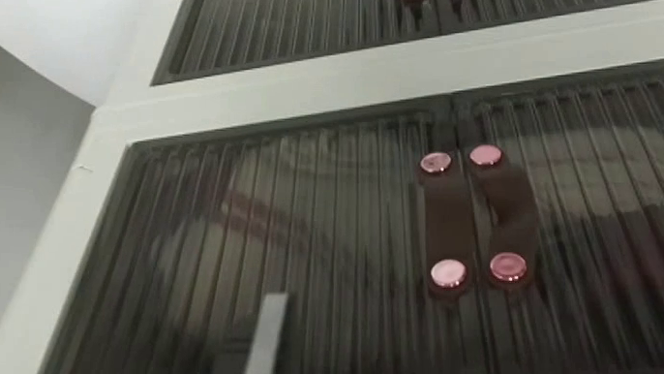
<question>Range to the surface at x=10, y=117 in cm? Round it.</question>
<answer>110</answer>
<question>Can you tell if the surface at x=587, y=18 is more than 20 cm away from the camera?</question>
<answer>yes</answer>
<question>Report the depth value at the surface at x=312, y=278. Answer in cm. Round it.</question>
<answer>32</answer>
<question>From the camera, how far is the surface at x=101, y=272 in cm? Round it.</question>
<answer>35</answer>
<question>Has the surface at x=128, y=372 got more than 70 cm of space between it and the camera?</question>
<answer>no</answer>
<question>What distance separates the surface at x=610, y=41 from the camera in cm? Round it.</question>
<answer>40</answer>
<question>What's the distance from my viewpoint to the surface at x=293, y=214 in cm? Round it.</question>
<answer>35</answer>
